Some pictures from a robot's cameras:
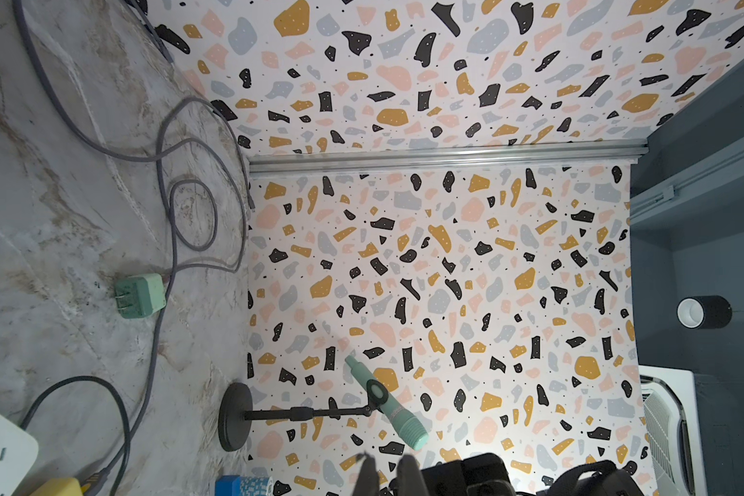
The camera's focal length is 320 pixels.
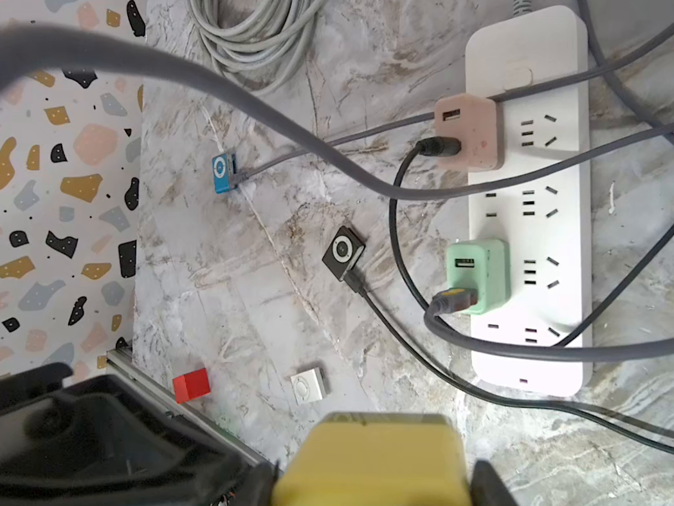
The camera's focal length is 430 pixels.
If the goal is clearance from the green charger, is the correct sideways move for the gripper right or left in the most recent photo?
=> left
